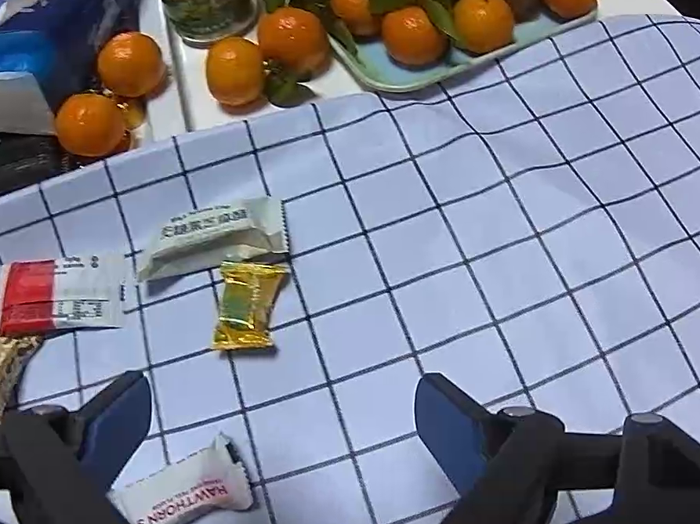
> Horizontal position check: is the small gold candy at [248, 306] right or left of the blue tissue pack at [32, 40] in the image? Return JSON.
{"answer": "right"}
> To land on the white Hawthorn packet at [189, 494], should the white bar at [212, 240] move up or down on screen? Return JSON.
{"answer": "down"}
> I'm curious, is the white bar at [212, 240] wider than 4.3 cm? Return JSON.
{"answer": false}
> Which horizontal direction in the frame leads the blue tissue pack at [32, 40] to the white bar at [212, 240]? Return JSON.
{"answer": "right"}
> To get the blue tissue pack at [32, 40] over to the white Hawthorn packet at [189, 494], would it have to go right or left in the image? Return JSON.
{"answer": "right"}
